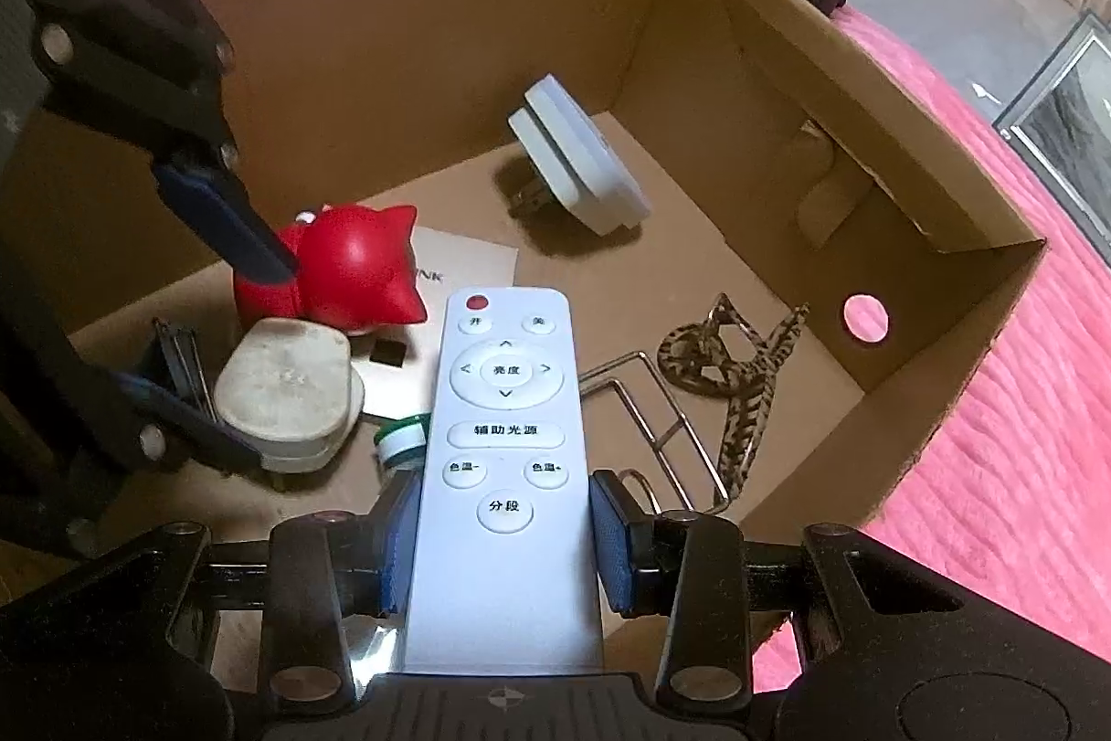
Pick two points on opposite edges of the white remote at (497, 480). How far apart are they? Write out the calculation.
True span ≈ 3.4 cm
Endpoints: (425, 479), (587, 483)
Apparent span = √((587 - 425)² + (483 - 479)²) = 162 px
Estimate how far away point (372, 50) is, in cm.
22.9
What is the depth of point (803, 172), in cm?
26.7
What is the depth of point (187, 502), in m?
0.212
